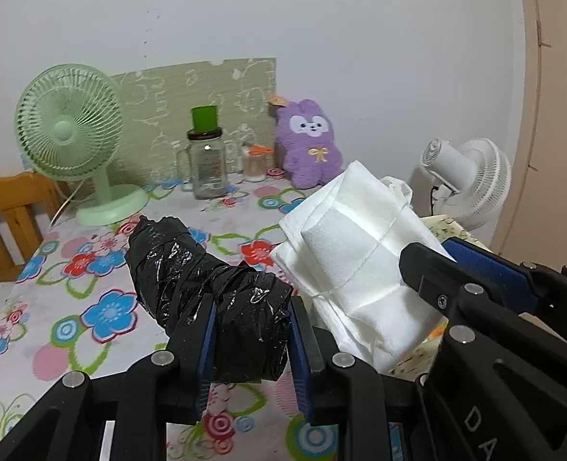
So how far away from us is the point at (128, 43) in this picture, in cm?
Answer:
49.9
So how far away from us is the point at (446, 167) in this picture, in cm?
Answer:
70.4
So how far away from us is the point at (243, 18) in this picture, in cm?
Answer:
54.8
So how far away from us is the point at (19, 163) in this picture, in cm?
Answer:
52.7
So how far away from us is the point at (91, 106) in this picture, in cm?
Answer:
37.3
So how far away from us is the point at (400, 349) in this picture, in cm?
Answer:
11.2
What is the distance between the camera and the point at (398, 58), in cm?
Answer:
69.0
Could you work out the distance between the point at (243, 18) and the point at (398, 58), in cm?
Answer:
43.9
